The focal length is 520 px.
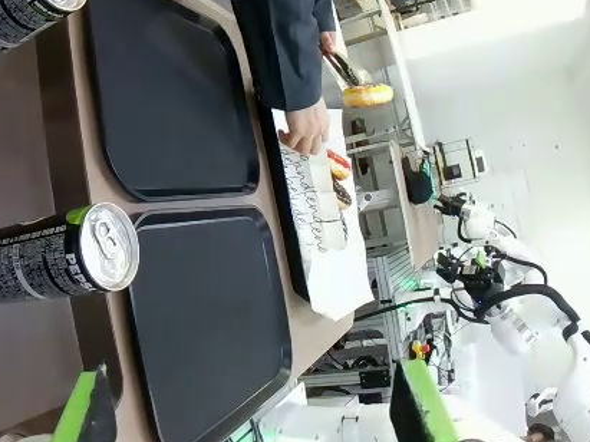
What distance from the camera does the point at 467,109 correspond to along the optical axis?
351.7cm

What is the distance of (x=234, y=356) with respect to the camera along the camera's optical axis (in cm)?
61.9

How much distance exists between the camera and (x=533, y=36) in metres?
3.28

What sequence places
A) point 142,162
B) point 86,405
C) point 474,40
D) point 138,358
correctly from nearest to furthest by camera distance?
point 86,405 → point 138,358 → point 142,162 → point 474,40

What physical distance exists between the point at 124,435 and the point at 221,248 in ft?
0.89

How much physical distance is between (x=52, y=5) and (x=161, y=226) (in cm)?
29.7

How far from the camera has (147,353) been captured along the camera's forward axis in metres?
0.47

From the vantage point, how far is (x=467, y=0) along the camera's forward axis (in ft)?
11.19

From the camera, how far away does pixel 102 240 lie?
0.913 feet

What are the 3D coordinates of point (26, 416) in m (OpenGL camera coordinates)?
(-0.191, -0.145, -0.324)

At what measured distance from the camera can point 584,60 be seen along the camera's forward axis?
10.367ft

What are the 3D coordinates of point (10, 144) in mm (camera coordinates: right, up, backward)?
(-218, 59, -357)

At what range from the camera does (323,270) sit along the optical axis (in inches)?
34.26

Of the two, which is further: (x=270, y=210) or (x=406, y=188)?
(x=406, y=188)

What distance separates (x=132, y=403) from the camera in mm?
441

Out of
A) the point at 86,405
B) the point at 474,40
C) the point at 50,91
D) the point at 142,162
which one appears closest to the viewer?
the point at 86,405

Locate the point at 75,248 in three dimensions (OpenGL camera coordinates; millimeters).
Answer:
(-118, -16, -263)

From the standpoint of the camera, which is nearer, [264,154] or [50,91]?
[50,91]

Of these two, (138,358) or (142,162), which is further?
(142,162)

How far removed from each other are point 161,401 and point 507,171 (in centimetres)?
344.0

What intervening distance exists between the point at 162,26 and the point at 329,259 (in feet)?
1.59

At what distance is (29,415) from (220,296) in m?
0.31

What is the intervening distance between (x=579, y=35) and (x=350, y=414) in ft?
10.87
